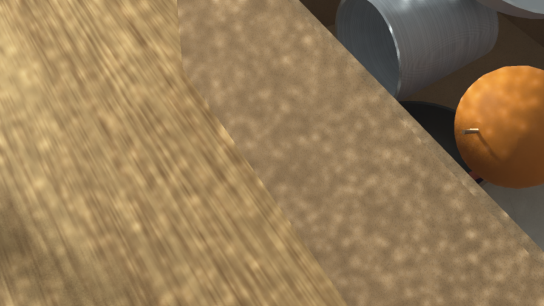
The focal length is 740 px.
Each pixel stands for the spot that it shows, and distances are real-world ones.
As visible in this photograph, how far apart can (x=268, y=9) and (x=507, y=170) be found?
16.0 cm

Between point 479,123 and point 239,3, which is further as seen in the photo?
point 239,3

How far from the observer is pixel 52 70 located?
0.622m

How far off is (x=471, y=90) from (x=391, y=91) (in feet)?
0.485

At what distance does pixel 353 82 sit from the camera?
0.361 meters

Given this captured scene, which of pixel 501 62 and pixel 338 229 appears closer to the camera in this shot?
pixel 338 229

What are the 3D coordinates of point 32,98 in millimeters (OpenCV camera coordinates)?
(-193, -44, 597)

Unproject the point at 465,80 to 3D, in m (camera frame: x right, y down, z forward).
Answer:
(0.162, -0.061, 0.617)

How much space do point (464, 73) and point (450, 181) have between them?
334 mm

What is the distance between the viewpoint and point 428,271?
354 millimetres

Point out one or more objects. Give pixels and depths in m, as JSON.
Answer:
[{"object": "cup", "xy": [417, 37], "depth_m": 0.495}]

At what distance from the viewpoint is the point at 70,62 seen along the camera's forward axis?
0.630 meters

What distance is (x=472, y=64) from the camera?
0.633 metres

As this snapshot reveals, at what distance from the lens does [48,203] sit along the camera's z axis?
0.517 m

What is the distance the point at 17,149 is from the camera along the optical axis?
555 mm

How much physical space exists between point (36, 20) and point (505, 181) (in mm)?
459

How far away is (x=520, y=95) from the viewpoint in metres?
0.380

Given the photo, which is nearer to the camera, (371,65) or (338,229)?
(338,229)
